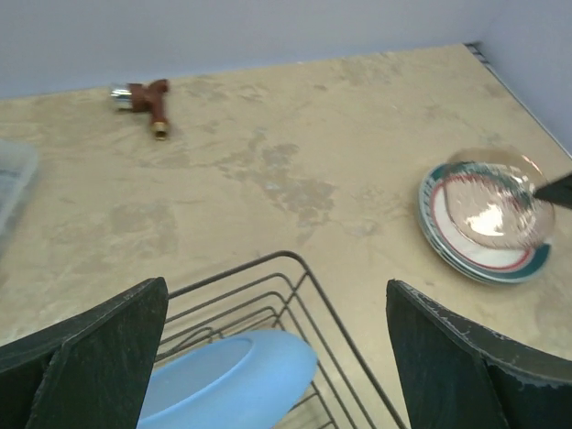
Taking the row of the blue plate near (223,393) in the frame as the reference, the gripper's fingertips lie above it.
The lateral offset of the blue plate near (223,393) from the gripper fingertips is 4 cm left.
